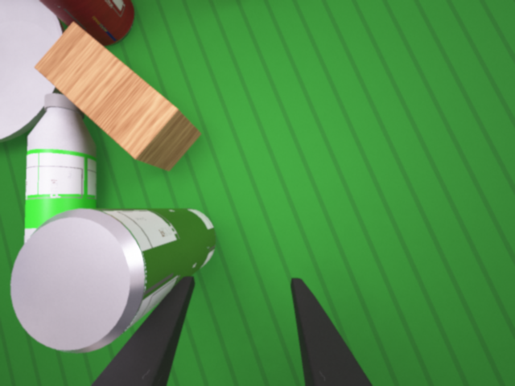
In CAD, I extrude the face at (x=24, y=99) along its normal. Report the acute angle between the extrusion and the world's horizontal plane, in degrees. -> approx. 90°
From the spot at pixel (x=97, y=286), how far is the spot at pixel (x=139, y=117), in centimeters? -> approx. 13 cm
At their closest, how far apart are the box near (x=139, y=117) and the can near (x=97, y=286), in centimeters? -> approx. 4 cm
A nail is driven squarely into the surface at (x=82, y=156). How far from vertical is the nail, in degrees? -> approx. 80°
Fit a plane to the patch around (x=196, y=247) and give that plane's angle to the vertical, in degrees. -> approx. 0°
